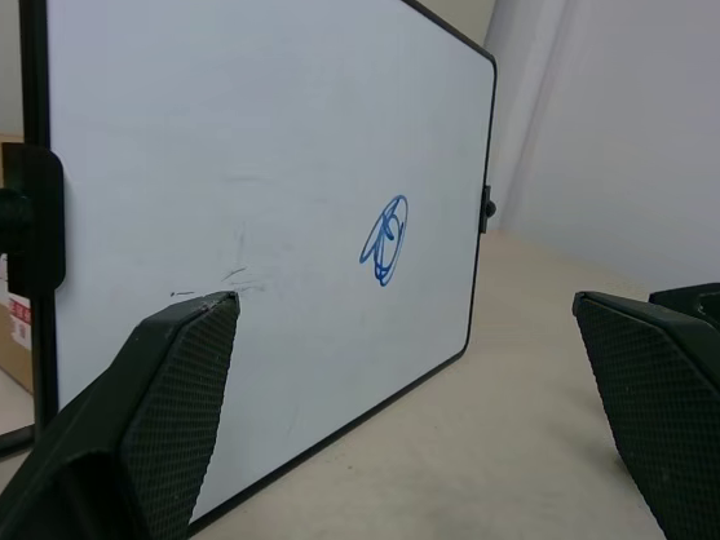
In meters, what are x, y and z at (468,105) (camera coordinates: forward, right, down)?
(0.297, 0.064, -0.097)

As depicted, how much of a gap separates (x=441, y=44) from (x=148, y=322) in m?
0.226

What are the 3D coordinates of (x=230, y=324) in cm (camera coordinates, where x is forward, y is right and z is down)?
(10.0, -2.5, 1.1)

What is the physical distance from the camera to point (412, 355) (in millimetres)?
286

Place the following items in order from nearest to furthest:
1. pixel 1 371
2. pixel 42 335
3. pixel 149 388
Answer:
pixel 149 388 < pixel 42 335 < pixel 1 371

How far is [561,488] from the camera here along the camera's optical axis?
0.774 ft

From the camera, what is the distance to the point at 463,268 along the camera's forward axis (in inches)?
12.87

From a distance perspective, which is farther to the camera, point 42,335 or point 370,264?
point 370,264

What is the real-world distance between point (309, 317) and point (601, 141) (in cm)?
82.6

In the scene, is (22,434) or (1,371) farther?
(1,371)

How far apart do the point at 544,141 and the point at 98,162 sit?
953 mm

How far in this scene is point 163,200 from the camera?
13.6 centimetres

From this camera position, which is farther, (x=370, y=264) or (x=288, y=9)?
(x=370, y=264)

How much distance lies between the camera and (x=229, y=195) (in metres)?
0.155

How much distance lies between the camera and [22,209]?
10.3cm

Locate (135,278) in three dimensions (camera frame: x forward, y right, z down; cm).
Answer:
(13.2, -5.9, 0.2)

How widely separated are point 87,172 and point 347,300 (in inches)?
4.85

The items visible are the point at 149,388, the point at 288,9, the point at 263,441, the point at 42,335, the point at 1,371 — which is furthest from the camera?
the point at 1,371

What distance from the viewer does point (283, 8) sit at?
16.3cm

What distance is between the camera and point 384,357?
25.8 cm

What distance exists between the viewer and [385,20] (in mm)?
212
